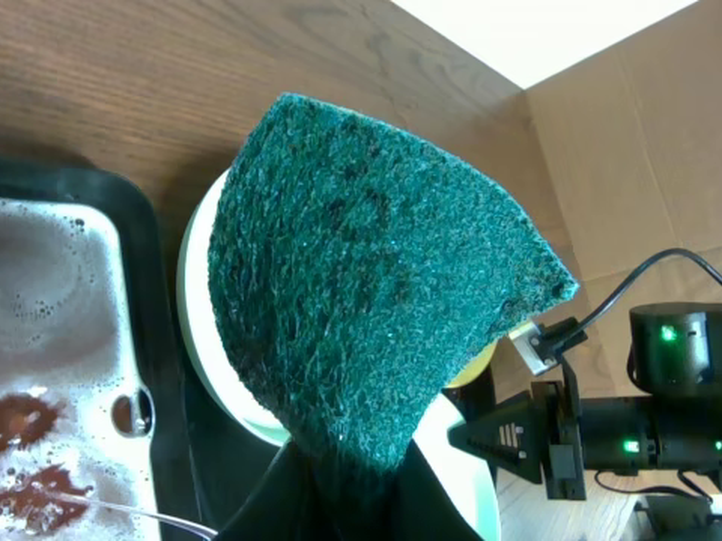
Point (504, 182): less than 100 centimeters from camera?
yes

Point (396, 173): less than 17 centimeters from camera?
yes

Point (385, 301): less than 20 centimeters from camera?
yes

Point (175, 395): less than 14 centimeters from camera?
no

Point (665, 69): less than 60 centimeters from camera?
no

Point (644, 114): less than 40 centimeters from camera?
no

